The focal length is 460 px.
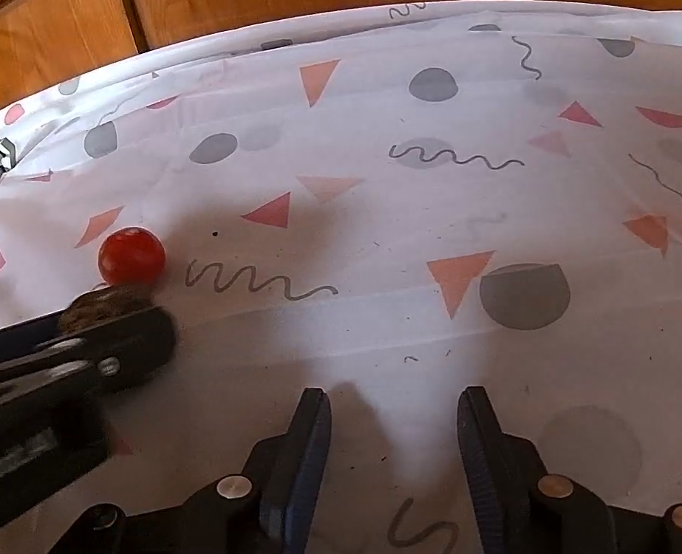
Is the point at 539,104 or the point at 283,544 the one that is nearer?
the point at 283,544

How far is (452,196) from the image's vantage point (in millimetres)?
192

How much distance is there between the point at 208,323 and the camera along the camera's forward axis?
0.160m

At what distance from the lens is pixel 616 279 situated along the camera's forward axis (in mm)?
140

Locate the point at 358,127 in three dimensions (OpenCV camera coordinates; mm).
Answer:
(9, -85, 249)

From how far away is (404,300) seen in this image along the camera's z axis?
153mm

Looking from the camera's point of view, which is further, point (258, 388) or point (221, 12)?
point (221, 12)

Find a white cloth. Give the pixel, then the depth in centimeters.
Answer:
(551, 207), 17.5 centimeters

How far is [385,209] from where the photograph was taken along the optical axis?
0.631ft

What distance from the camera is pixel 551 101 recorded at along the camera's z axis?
24.2cm

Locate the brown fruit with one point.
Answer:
(104, 309)

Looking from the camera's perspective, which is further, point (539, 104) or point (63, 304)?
point (539, 104)

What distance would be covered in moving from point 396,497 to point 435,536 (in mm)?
15

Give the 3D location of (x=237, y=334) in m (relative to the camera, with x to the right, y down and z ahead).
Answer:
(-0.036, 0.020, 0.154)

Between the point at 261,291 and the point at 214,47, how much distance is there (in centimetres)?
31.8

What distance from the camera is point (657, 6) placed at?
0.331 m

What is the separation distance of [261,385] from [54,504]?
85 mm

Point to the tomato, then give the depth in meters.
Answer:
(131,255), 0.172 meters

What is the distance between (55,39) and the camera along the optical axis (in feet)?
1.241
